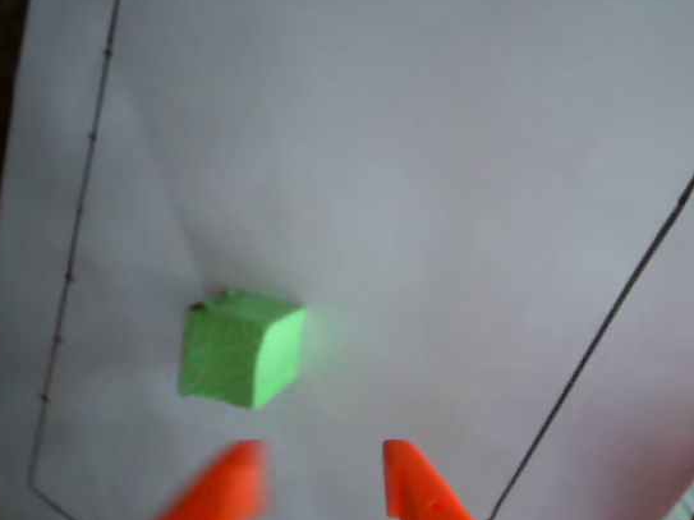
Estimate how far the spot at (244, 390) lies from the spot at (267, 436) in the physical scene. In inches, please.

2.4

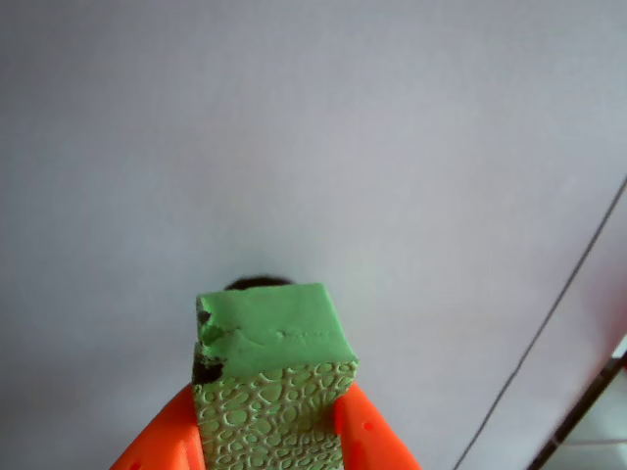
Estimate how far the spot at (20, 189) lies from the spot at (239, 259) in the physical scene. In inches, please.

2.4

